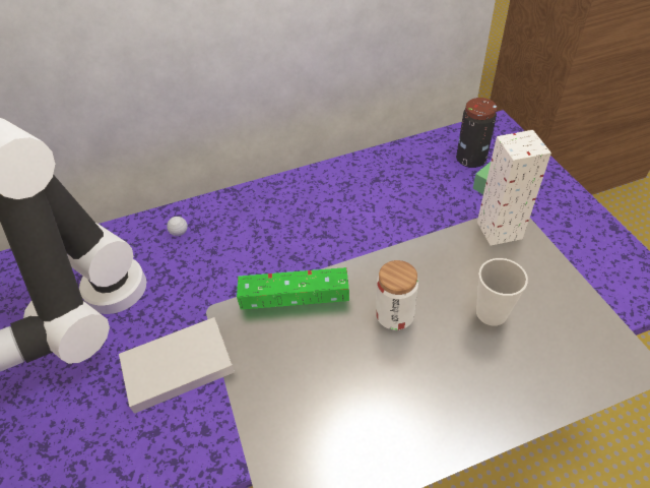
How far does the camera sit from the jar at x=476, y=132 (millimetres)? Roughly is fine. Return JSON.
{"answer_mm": 1096}
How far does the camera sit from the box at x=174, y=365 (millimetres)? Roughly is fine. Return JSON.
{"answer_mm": 861}
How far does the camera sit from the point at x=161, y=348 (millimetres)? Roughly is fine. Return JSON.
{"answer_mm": 883}
